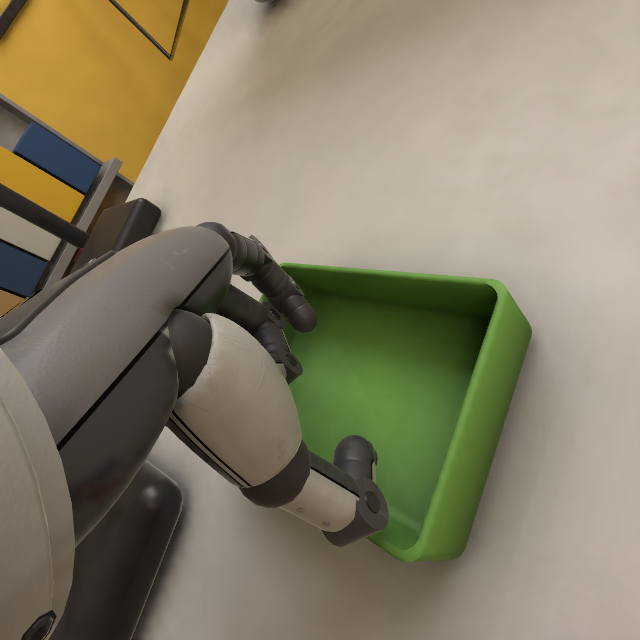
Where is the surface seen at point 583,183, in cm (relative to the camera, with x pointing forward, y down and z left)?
(15.9, -5.4, -10.5)

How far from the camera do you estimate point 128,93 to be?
5.415ft

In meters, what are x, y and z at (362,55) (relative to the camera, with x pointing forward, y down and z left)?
(0.309, -0.205, -0.033)

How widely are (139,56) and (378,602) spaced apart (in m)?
2.10

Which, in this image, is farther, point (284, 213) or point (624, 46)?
point (284, 213)

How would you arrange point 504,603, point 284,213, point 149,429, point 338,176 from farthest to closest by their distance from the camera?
point 284,213, point 338,176, point 504,603, point 149,429

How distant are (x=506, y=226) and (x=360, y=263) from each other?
2.98 inches

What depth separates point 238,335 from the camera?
8.1 centimetres

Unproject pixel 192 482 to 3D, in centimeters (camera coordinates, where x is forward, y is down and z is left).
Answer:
(23.4, 9.6, 7.5)

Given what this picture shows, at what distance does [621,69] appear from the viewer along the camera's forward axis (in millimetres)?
168

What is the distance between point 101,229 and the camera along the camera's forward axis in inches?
18.38

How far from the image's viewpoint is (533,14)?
21.3 centimetres

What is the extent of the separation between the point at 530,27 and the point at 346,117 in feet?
0.40

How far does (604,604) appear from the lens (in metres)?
0.11

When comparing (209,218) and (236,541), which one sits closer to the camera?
(236,541)

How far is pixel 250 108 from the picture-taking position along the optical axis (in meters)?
0.41

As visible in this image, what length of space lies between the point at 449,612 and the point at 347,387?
9.1cm

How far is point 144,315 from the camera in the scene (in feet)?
0.23

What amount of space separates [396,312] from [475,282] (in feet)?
0.19

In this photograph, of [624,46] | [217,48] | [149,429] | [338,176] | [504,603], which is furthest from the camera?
[217,48]

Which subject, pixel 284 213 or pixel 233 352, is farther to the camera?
pixel 284 213

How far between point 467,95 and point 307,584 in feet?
0.83

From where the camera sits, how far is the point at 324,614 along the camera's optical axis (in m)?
0.15
